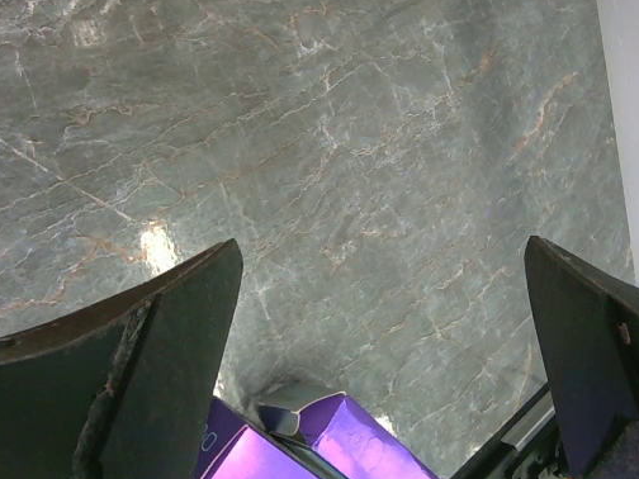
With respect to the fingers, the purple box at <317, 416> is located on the left.
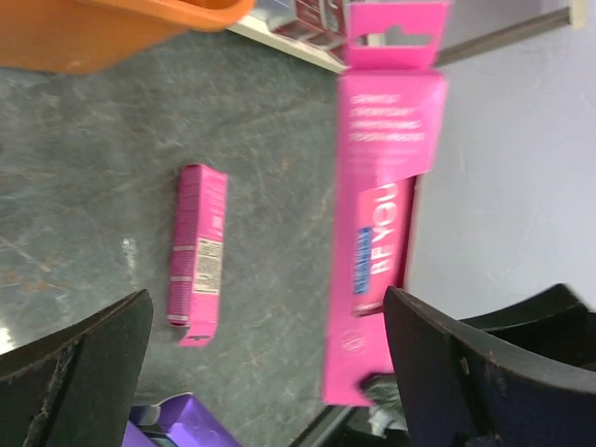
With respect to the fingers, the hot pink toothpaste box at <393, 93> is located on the right.
